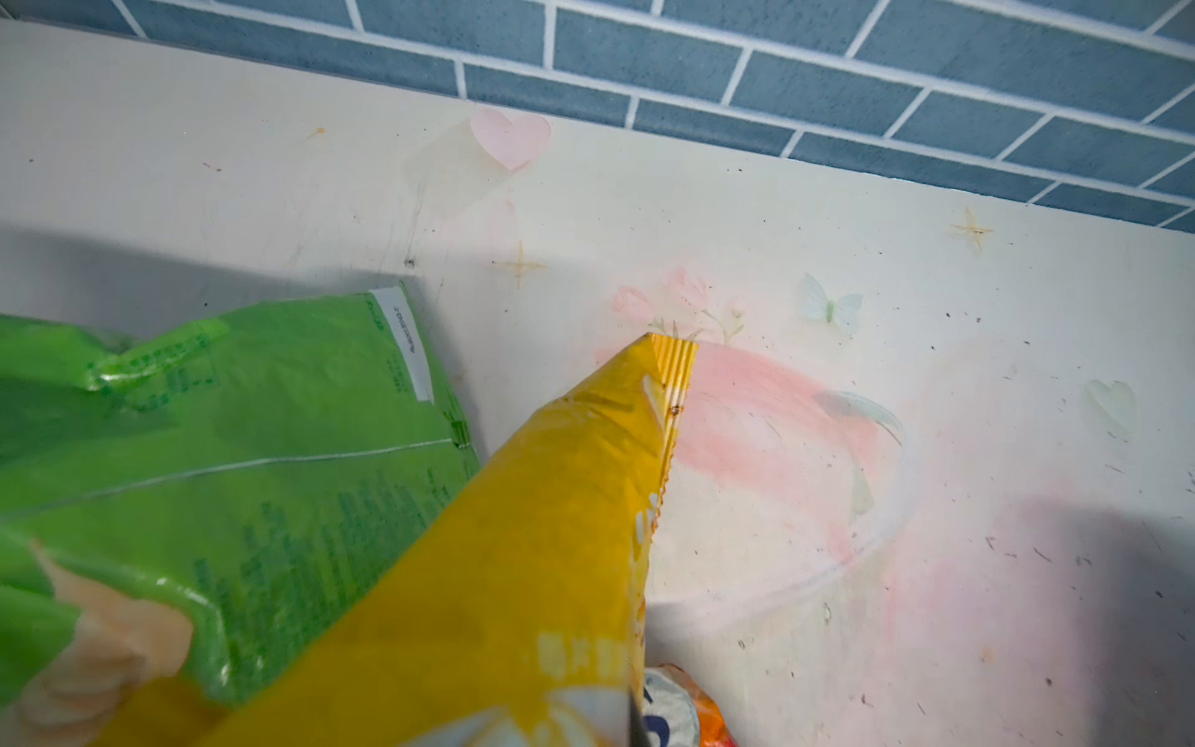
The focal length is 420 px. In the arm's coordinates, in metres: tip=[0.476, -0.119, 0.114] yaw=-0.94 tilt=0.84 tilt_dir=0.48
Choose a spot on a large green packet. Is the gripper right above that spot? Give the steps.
Large green packet: at (259, 453)
Going straight down, the gripper lands at: (542, 617)
Gap right in the image ≈ -0.089 m
Gap up in the image ≈ 0.048 m
Image right, in the arm's axes = (cos(yaw), sin(yaw)) = (cos(-0.94), sin(-0.94)) = (0.590, -0.808)
Image up, in the arm's axes = (-sin(yaw), cos(yaw)) = (0.808, 0.590)
Move = gap right × image right + gap up × image up = -0.089 × (0.590, -0.808) + 0.048 × (0.808, 0.590) = (-0.014, 0.100) m
Goal = tip + move = (0.476, -0.119) + (-0.014, 0.100) = (0.462, -0.019) m
Length of the move = √((-0.014)² + 0.100²) = 0.101 m
Lined up (within 0.02 m)? 0.101 ≥ 0.02, so no
